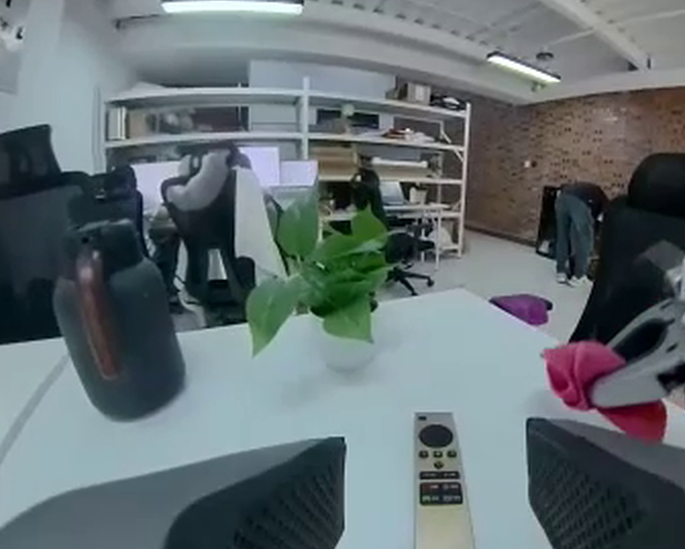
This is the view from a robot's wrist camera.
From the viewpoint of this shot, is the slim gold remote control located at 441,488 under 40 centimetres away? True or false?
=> true
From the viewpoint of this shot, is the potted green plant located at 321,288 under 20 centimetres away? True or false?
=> false
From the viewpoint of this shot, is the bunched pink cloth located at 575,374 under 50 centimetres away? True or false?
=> true
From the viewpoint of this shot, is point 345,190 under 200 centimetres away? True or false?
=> false
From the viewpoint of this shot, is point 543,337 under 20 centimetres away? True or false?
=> false
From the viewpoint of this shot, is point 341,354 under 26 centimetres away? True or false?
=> false
